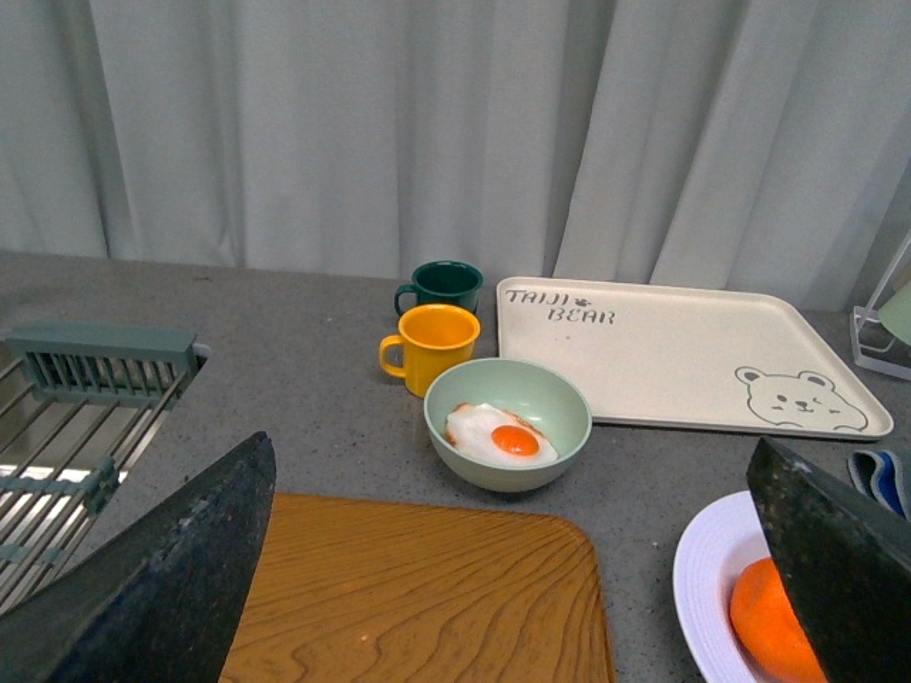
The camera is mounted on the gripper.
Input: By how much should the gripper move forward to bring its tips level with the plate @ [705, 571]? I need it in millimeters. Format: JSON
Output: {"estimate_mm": 165}
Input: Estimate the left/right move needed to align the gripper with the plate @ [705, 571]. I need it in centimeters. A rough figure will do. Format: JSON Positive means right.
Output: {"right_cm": 15}
